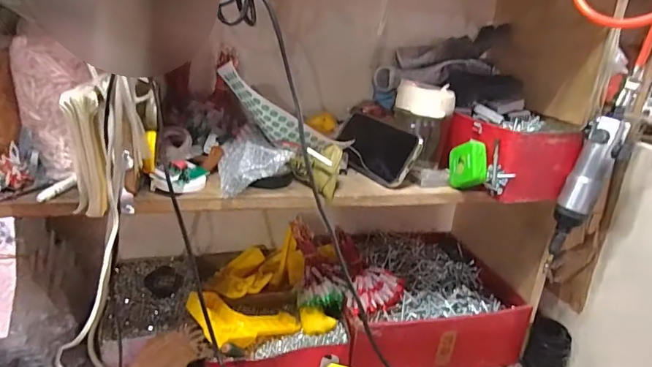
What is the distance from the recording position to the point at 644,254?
558 millimetres

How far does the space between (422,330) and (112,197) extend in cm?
44.5

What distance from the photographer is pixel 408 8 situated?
0.680m

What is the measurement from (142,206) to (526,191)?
468mm

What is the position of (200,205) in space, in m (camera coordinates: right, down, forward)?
(-0.140, 0.025, 0.488)

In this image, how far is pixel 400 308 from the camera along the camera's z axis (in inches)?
26.23

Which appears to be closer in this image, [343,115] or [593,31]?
[593,31]

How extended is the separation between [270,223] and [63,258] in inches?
12.93

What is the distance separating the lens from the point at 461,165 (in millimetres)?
575

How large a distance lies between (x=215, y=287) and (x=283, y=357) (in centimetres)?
19.6

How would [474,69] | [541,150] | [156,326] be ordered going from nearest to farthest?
[541,150]
[156,326]
[474,69]

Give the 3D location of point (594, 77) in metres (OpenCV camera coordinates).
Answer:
(0.352, -0.139, 0.573)

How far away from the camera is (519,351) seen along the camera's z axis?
707 mm

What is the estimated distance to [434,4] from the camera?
2.265 feet

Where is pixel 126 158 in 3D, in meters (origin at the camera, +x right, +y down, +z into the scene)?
(-0.212, -0.027, 0.463)

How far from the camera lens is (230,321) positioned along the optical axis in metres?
0.624

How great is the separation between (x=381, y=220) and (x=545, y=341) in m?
0.350

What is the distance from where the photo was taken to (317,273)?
0.641 m

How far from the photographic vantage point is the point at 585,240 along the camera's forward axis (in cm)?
61.9

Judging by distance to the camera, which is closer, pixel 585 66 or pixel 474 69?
pixel 585 66

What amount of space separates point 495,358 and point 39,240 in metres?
0.701

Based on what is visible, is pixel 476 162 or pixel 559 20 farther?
pixel 559 20

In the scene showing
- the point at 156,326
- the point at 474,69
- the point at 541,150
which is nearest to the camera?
the point at 541,150
